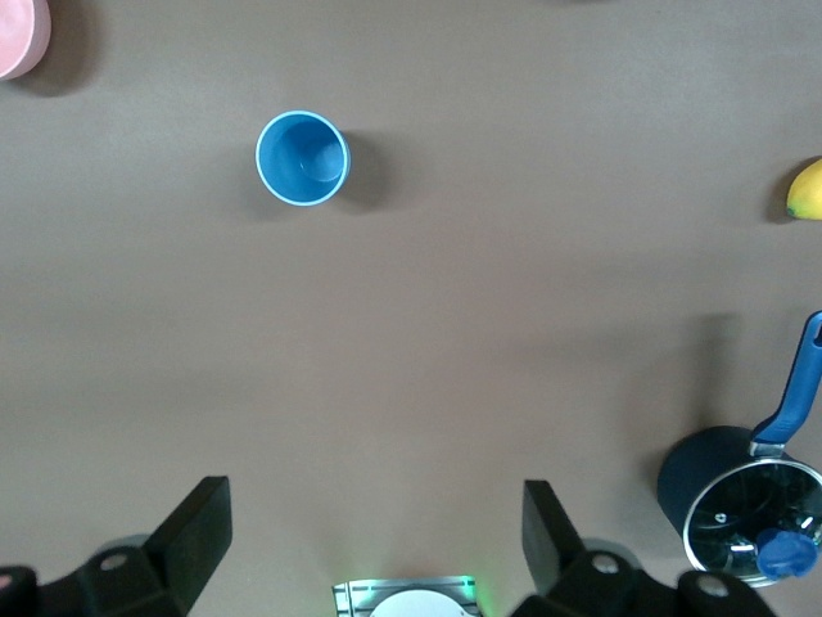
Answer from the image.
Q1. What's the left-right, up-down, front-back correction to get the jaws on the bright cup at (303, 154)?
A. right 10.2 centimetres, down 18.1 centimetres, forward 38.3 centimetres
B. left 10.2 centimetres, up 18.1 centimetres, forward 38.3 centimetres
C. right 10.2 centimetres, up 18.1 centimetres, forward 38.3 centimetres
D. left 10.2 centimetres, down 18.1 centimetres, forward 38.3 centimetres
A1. B.

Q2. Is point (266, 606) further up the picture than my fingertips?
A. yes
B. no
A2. B.

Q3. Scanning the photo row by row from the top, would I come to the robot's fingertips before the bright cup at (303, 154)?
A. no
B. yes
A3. A.

